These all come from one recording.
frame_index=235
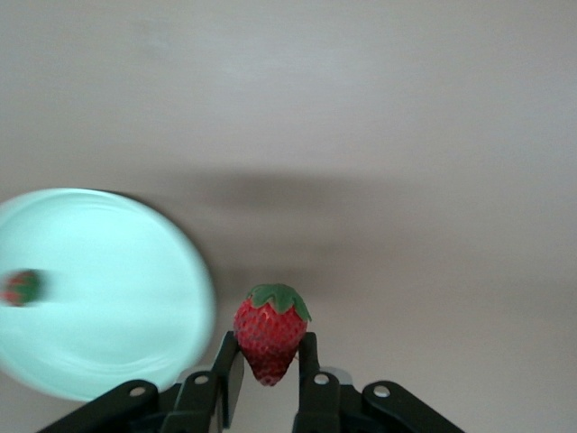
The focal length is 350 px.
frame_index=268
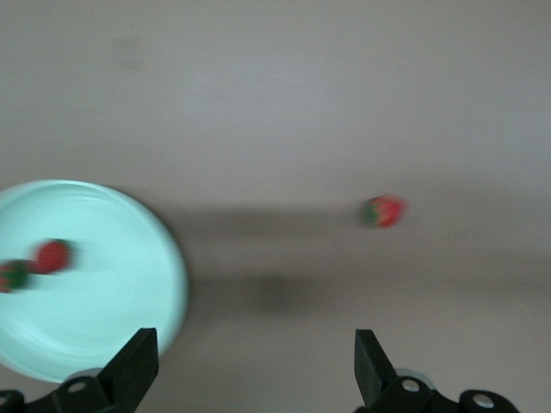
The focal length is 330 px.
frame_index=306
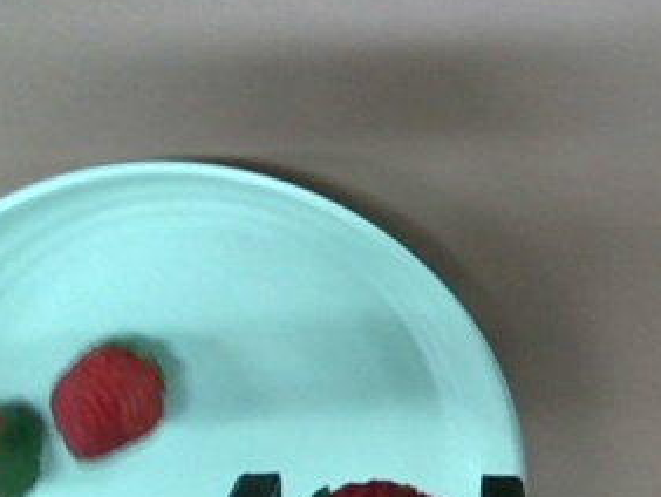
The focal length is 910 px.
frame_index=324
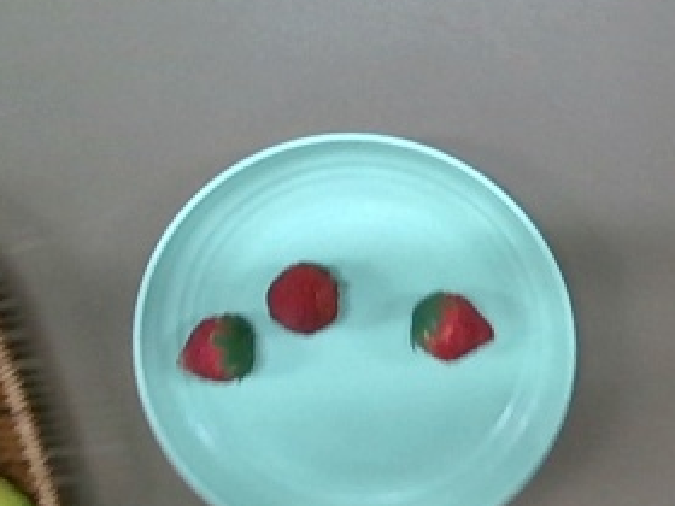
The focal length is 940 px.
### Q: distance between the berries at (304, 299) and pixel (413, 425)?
approx. 85 mm

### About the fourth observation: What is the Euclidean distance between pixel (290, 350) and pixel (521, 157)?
approx. 141 mm

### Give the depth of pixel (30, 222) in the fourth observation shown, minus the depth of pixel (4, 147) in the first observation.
173 mm

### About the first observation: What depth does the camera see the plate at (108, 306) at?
approx. 319 mm

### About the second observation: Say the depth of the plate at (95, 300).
approx. 332 mm

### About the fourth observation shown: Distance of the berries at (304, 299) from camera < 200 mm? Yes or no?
no

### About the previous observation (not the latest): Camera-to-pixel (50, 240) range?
approx. 278 mm

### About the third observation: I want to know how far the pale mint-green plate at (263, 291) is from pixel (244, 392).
approx. 35 mm

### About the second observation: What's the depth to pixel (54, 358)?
approx. 331 mm

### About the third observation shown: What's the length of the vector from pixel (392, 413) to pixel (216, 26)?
approx. 130 mm

